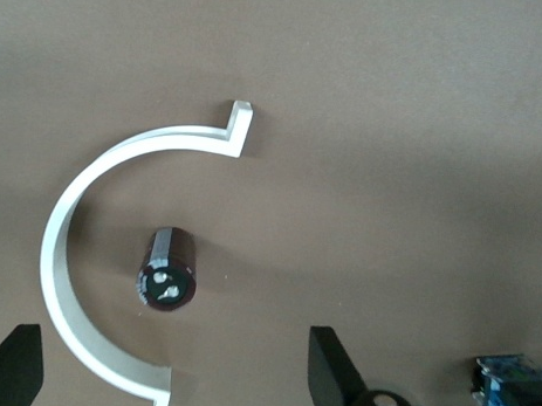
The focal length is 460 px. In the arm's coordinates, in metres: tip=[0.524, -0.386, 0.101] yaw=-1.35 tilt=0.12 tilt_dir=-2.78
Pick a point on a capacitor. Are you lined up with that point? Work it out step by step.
Capacitor: at (166, 270)
Spot straight below the gripper: (180, 283)
Error right in the image ≈ -0.007 m
Error up in the image ≈ 0.007 m
Image right, in the arm's axes = (cos(yaw), sin(yaw)) = (cos(-1.35), sin(-1.35)) = (0.219, -0.976)
Image up, in the arm's axes = (-sin(yaw), cos(yaw)) = (0.976, 0.219)
Move = error right * image right + error up * image up = -0.007 * (0.219, -0.976) + 0.007 * (0.976, 0.219) = (0.005, 0.008) m
Goal = tip + move = (0.524, -0.386) + (0.005, 0.008) = (0.529, -0.378) m
Length of the move = sqrt(0.005^2 + 0.008^2) = 0.009 m
Lined up (within 0.02 m)? 0.009 < 0.02, so yes
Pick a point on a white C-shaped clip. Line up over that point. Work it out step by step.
White C-shaped clip: at (59, 280)
Spot straight below the gripper: (180, 283)
Error right in the image ≈ -0.069 m
Error up in the image ≈ -0.011 m
Image right, in the arm's axes = (cos(yaw), sin(yaw)) = (cos(-1.35), sin(-1.35)) = (0.219, -0.976)
Image up, in the arm's axes = (-sin(yaw), cos(yaw)) = (0.976, 0.219)
Move = error right * image right + error up * image up = -0.069 * (0.219, -0.976) + (-0.011) * (0.976, 0.219) = (-0.026, 0.065) m
Goal = tip + move = (0.524, -0.386) + (-0.026, 0.065) = (0.498, -0.321) m
Length of the move = sqrt((-0.026)^2 + 0.065^2) = 0.070 m
Already lined up (within 0.02 m)? 0.070 >= 0.02, so no
